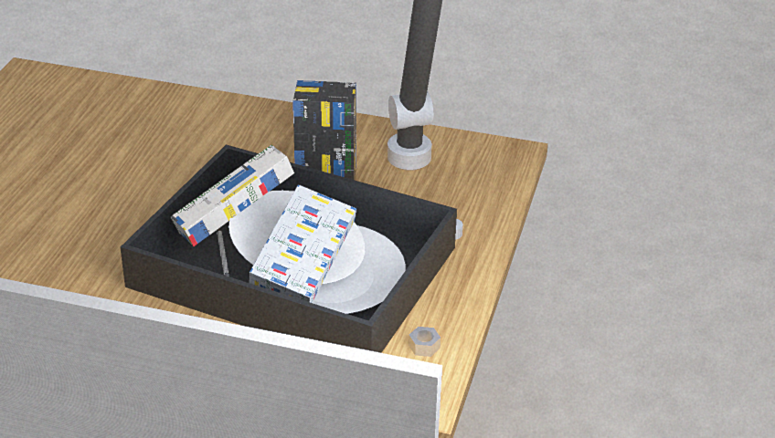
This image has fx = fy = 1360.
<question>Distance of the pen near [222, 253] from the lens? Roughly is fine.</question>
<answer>2.1 meters</answer>
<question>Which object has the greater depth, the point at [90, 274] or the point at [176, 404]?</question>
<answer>the point at [90, 274]</answer>
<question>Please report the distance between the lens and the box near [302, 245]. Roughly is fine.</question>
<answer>1.9 meters</answer>
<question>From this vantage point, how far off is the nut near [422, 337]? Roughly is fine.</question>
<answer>1.9 meters</answer>
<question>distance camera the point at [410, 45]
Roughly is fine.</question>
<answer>2.1 meters</answer>
